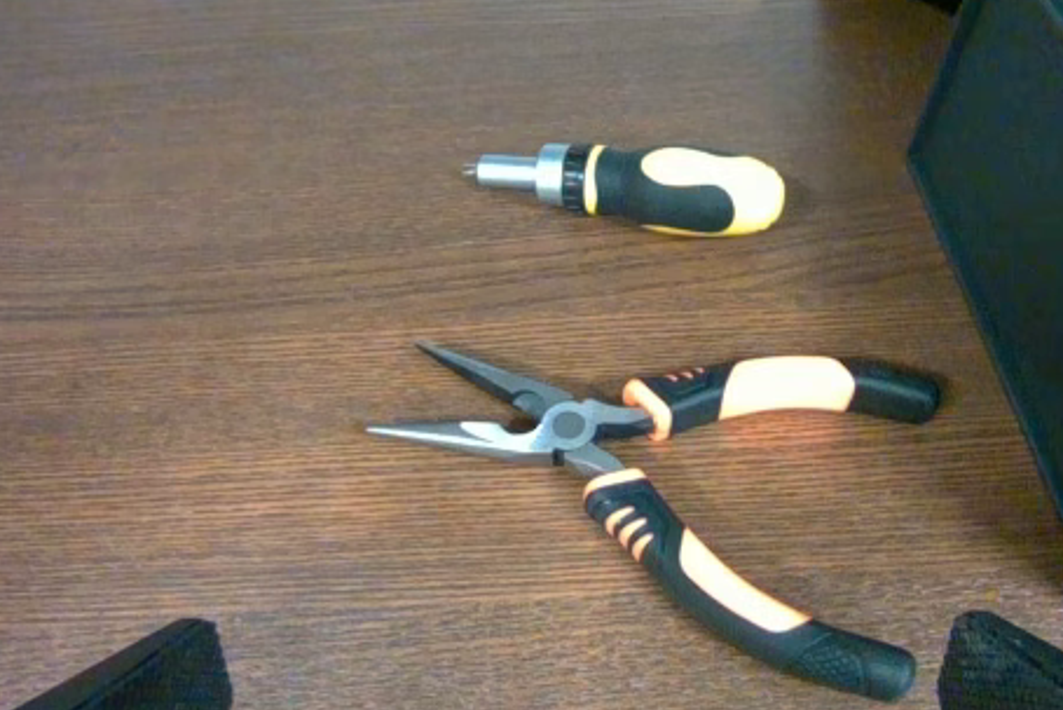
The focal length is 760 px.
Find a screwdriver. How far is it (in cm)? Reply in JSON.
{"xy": [689, 190], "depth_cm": 25.1}
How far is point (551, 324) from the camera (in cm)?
25.5
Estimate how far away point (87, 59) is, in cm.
34.9
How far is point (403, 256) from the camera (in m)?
0.274
